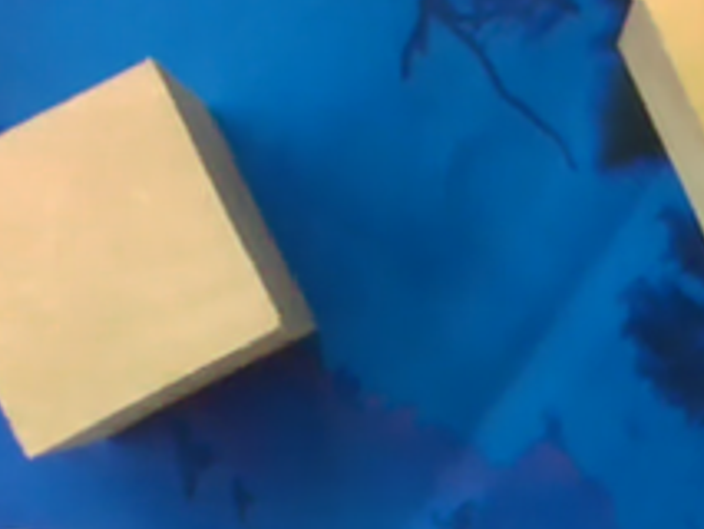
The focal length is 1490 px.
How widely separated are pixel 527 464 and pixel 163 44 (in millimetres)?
131

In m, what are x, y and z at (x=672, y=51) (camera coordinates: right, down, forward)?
(0.064, -0.042, 0.295)

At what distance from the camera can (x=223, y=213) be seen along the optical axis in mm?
302

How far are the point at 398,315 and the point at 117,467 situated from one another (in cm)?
7.6

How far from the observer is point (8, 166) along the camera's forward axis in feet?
1.006

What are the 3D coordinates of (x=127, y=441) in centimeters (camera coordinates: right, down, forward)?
(-5.3, 4.2, 36.2)

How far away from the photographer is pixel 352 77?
359mm

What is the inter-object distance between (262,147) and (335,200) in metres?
0.021

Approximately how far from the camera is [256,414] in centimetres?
35.9

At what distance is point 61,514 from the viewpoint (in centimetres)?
36.3

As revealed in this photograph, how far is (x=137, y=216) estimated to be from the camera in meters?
0.303

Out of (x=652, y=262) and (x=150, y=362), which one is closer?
(x=150, y=362)

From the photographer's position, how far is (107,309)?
0.303m

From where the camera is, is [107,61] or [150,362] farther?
[107,61]

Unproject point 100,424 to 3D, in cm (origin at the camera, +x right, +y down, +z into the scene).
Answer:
(-5.1, 3.3, 31.0)

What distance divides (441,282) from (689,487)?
77 millimetres

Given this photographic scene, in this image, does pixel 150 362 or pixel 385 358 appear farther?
pixel 385 358

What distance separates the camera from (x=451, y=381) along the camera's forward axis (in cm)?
35.4

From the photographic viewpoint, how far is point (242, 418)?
1.179ft

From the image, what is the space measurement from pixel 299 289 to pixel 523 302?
53 mm
